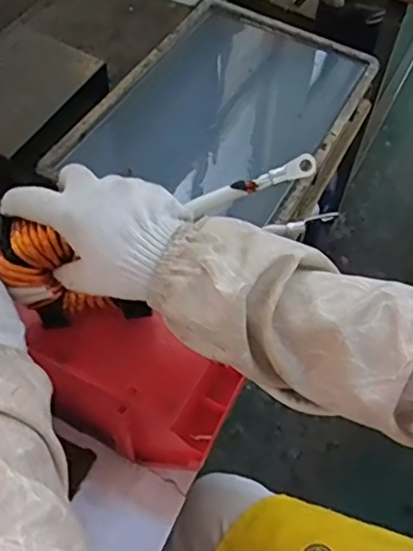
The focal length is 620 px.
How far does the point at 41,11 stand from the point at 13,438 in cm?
83.7

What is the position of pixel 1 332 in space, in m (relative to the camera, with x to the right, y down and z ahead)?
(-0.144, 0.039, 0.447)

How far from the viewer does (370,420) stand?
1.354 feet

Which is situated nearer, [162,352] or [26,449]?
[26,449]

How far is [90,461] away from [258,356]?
0.826ft

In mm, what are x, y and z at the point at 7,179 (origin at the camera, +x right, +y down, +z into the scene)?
(-253, -122, 791)

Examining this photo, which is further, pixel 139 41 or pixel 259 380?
pixel 139 41

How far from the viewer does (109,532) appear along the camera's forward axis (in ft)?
1.926

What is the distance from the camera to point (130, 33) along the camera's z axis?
1.011 metres

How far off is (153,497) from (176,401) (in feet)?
0.394

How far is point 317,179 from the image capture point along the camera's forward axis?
81.9cm

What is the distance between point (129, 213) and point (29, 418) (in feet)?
0.482

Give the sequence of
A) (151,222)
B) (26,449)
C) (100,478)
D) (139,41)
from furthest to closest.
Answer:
(139,41) > (100,478) > (151,222) > (26,449)

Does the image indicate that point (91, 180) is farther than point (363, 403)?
Yes

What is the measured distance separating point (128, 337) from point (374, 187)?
4.691ft

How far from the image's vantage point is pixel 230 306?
15.46 inches

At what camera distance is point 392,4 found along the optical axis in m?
1.174

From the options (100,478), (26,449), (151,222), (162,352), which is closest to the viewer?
(26,449)

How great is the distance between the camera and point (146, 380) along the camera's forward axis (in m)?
0.528

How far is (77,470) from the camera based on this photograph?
1.971 feet

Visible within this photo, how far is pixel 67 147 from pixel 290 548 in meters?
0.512

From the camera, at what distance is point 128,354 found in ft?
1.769

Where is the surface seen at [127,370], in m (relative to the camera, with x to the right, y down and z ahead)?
(-0.066, 0.079, 0.532)
